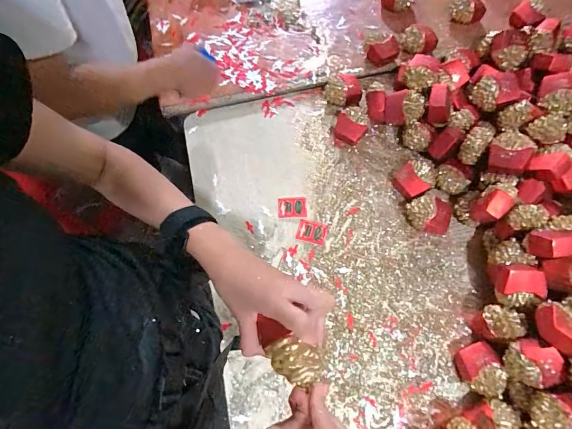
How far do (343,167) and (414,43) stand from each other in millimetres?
371

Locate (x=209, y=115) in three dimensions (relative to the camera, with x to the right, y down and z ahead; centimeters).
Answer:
(-18.1, -23.5, 83.1)

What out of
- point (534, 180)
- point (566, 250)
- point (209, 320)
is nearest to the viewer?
point (209, 320)

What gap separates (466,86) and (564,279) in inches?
17.69

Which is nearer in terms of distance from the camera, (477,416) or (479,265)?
(477,416)

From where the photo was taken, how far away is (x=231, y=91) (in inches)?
33.23

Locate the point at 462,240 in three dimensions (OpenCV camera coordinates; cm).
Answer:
(35.5, 5.2, 70.1)

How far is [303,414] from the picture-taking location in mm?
302

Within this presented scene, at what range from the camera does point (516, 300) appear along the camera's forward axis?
23.05 inches

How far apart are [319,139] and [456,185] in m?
0.31

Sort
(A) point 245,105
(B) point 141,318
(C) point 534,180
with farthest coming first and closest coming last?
(A) point 245,105 > (C) point 534,180 > (B) point 141,318

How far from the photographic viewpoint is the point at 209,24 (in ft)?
3.11

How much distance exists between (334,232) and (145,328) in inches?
17.66

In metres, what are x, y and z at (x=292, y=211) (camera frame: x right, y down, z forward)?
(0.014, -0.006, 0.734)

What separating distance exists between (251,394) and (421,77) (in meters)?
0.73

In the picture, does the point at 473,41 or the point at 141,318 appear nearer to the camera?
the point at 141,318

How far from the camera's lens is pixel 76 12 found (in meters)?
0.54

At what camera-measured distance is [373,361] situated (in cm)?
63.2

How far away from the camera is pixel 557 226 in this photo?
60.1cm

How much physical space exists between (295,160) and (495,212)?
0.40 meters

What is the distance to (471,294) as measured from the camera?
26.26 inches

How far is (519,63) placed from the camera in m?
0.78
